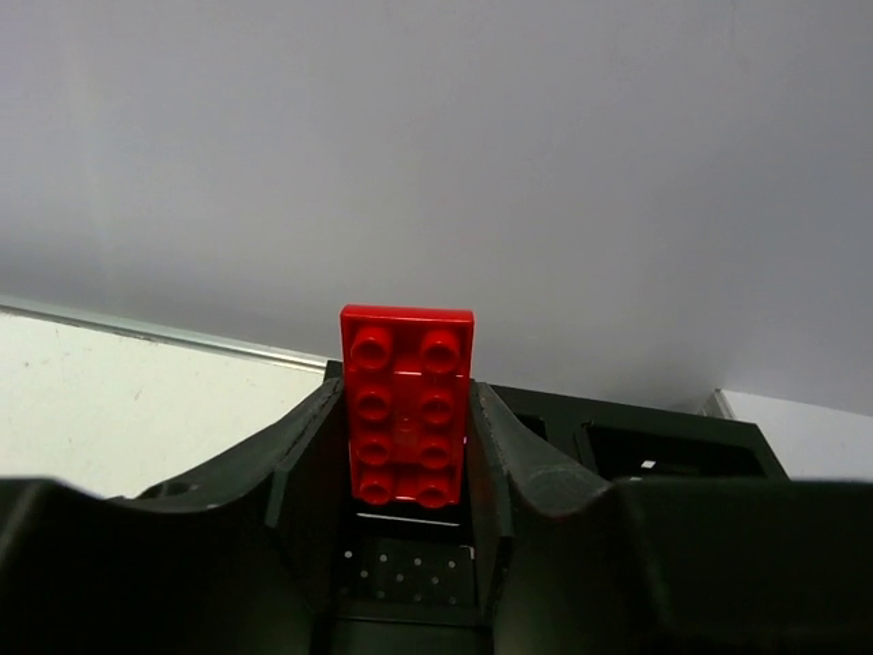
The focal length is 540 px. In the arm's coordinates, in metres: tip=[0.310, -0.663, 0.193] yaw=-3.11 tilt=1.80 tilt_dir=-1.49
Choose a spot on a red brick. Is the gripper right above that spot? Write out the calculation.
Red brick: at (407, 405)
Going straight down, the gripper lands at: (344, 649)
Offset right in the image ≈ -0.001 m
Offset up in the image ≈ -0.013 m, after correcting for the viewing angle (in raw pixels, the point is above the landing spot)
Image right, in the arm's axes = (cos(yaw), sin(yaw)) = (cos(-3.11), sin(-3.11)) = (-1.000, -0.032)
Image up, in the arm's axes = (-sin(yaw), cos(yaw)) = (0.032, -1.000)
Move = offset right × image right + offset up × image up = -0.001 × (-1.000, -0.032) + (-0.013) × (0.032, -1.000) = (0.001, 0.013) m
New position = tip + move = (0.310, -0.663) + (0.001, 0.013) = (0.311, -0.650) m
Length of the move = √(0.001² + 0.013²) = 0.013 m
Lined up (within 0.02 m)? 0.013 < 0.02, so yes
